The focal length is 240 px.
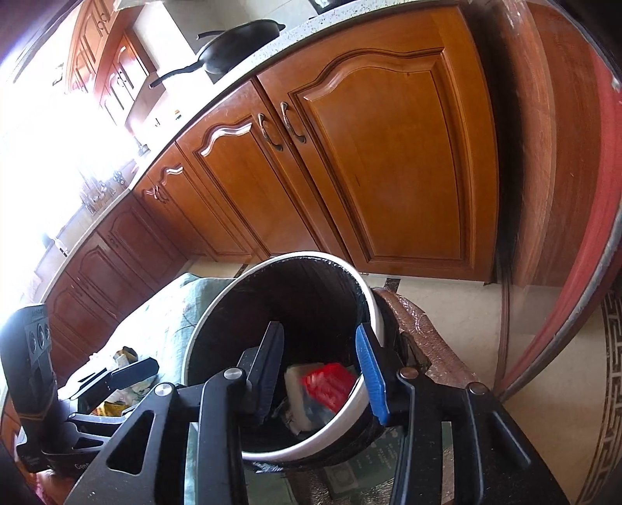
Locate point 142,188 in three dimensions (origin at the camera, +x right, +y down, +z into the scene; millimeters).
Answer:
(-981, -441, 1048)

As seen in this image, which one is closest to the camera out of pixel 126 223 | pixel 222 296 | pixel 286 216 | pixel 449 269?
pixel 222 296

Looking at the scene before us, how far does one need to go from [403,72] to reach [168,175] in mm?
946

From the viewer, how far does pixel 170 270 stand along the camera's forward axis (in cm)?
145.3

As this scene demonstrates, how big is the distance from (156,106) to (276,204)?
155.7 cm

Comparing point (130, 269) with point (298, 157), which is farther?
point (130, 269)

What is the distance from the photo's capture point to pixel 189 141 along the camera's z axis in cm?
63.2

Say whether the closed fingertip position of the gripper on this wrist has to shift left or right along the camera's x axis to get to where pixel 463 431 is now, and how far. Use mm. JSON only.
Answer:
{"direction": "right", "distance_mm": 48}

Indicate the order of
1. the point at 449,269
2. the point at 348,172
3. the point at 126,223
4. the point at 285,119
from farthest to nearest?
the point at 126,223, the point at 449,269, the point at 348,172, the point at 285,119

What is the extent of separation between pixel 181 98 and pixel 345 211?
1.026m

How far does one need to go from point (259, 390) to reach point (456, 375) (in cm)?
39.5

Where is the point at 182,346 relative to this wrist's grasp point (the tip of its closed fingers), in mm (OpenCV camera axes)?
(-173, 67, 133)

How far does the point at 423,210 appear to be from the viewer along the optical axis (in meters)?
0.504

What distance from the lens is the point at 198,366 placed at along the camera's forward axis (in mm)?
212

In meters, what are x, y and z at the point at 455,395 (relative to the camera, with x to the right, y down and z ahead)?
(0.052, 0.048, 0.068)

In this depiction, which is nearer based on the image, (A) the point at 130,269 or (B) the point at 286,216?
(B) the point at 286,216

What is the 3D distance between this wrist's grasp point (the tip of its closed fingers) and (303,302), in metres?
0.152

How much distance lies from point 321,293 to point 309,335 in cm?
7.0

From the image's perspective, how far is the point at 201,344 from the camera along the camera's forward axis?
229 mm

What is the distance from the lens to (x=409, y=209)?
0.522 metres

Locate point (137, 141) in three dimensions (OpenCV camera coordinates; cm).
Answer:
(-162.6, -113.7, 150.5)

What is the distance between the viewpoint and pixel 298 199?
65.9 cm

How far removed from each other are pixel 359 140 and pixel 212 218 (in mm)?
739

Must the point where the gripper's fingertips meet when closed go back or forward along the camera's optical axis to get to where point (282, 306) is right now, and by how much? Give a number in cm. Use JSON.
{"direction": "forward", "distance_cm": 15.4}

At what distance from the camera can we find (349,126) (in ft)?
1.401

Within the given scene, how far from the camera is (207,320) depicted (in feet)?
0.797
